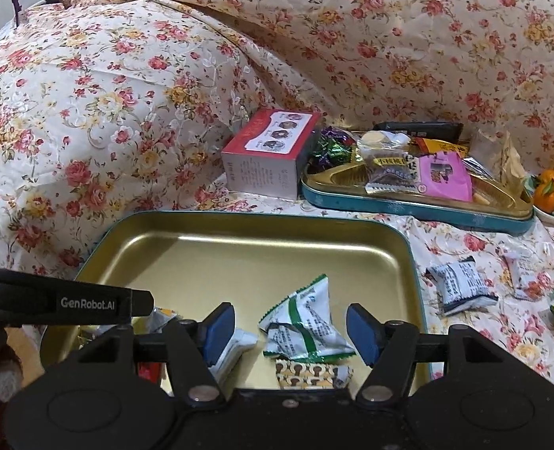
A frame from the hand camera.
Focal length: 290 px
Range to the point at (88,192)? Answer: 255 mm
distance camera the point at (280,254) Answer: 291 mm
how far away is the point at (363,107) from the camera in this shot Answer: 452 mm
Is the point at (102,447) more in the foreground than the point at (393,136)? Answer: Yes
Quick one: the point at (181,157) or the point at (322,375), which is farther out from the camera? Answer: The point at (181,157)
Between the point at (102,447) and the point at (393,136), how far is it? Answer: 434 mm
